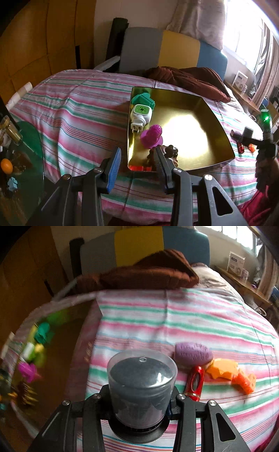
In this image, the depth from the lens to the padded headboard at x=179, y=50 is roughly seventy-nine centimetres.
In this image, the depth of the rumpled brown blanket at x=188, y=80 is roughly forty-nine centimetres.
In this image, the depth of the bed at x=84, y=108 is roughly thirty-four centimetres.
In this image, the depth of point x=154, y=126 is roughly twenty-three centimetres.
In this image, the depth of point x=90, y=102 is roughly thirty-six centimetres.
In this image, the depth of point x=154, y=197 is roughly seventeen centimetres.
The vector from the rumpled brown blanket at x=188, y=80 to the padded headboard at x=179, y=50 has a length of fifty-five centimetres.
